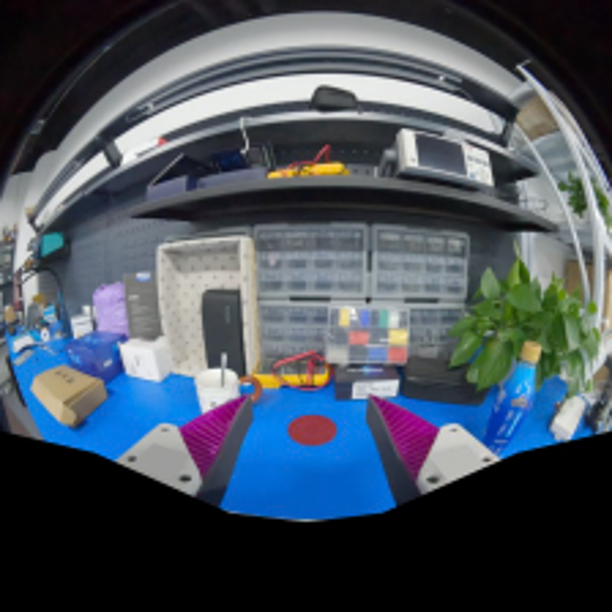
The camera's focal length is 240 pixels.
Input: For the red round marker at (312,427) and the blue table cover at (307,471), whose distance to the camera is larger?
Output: The red round marker.
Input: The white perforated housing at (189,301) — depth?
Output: 24.0 inches.
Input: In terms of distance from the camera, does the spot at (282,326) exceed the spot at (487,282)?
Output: Yes.
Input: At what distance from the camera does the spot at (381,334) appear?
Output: 21.0 inches.
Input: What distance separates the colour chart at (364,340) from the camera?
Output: 21.1 inches.
